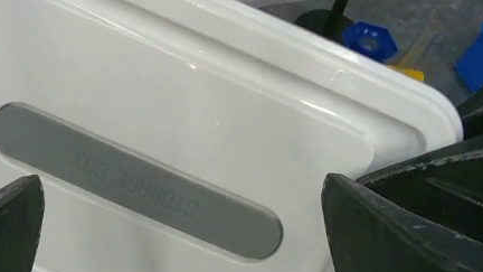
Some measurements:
40 millimetres forward along the gripper axis — would that still leave it short of the lid @ (93, 75)? Write 1 for yes and 0 for no. Answer: 1
Looking at the image, is the lid @ (93, 75) situated on the gripper's left or right? Answer: left
